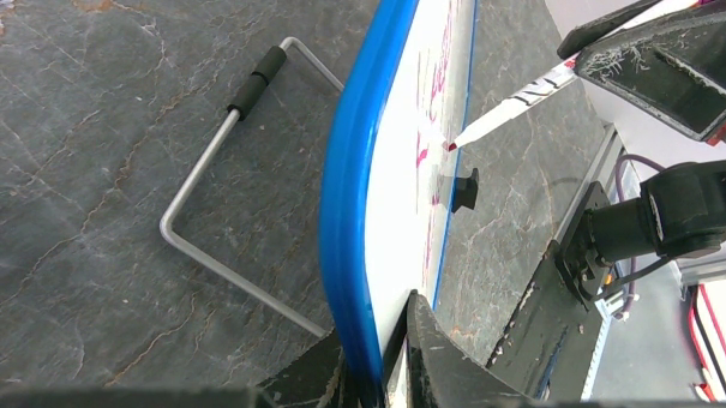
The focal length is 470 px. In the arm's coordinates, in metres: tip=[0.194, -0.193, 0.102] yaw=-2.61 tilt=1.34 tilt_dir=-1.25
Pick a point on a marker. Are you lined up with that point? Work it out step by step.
Marker: at (558, 82)
Going straight down, the gripper lands at: (244, 349)
Offset right in the picture: about 0.077 m
Offset up in the picture: about 0.114 m
Picture right, in the arm's axes = (cos(yaw), sin(yaw)) = (cos(-2.61), sin(-2.61)) = (-0.862, -0.507)
Picture up, in the arm's axes = (-sin(yaw), cos(yaw)) = (0.507, -0.862)
Move = offset right * picture right + offset up * picture up = 0.077 * (-0.862, -0.507) + 0.114 * (0.507, -0.862) = (-0.009, -0.137) m
Goal = tip + move = (0.194, -0.193) + (-0.009, -0.137) = (0.185, -0.330) m
Length of the move = sqrt((-0.009)^2 + (-0.137)^2) = 0.137 m
Lined up (within 0.02 m)? 0.137 >= 0.02, so no
